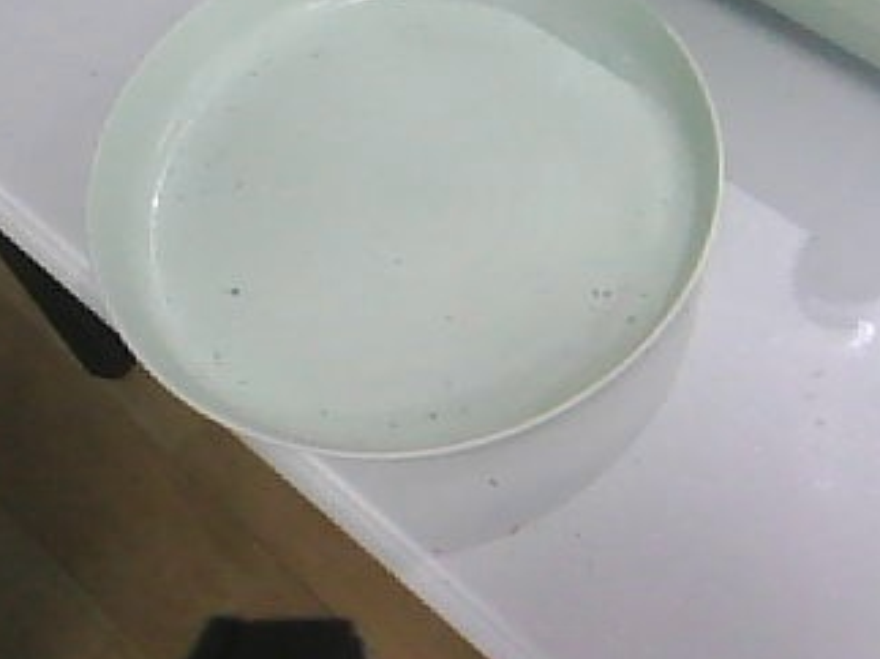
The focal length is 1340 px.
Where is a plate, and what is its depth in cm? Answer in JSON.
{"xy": [401, 205], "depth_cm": 40.6}
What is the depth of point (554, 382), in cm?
37.7
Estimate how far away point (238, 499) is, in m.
1.221
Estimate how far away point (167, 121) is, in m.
0.419
